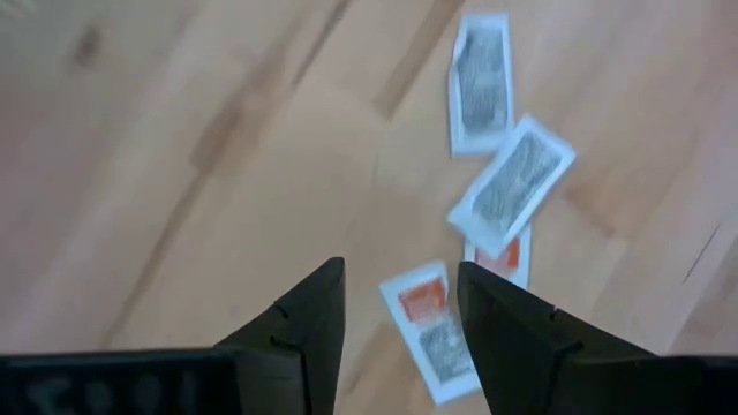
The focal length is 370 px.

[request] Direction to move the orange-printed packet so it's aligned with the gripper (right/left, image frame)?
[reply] left
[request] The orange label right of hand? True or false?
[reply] true
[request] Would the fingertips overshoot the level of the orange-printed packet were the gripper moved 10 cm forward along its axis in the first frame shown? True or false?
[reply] true
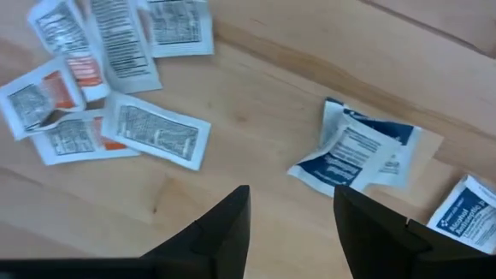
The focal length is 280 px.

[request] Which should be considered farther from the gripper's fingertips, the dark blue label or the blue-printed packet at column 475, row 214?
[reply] the blue-printed packet
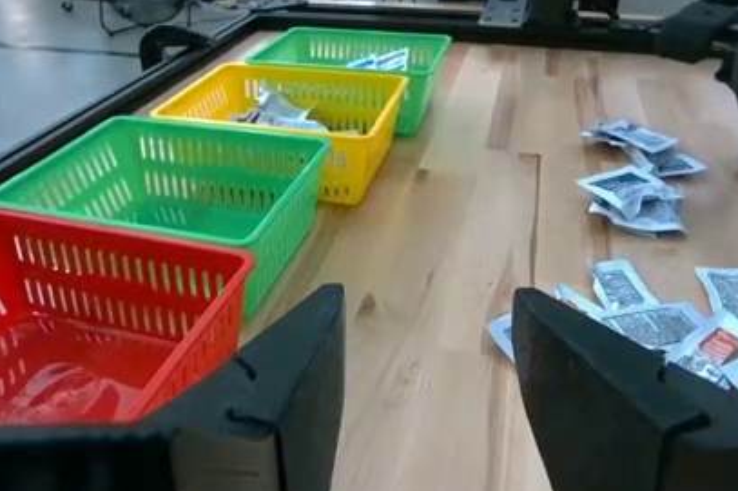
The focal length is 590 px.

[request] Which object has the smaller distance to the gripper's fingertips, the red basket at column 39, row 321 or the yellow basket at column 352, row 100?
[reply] the red basket
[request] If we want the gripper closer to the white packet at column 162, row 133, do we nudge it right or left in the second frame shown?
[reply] left
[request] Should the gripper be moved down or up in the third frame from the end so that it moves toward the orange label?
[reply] down
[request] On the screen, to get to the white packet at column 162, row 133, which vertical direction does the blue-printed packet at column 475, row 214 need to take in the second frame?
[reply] up
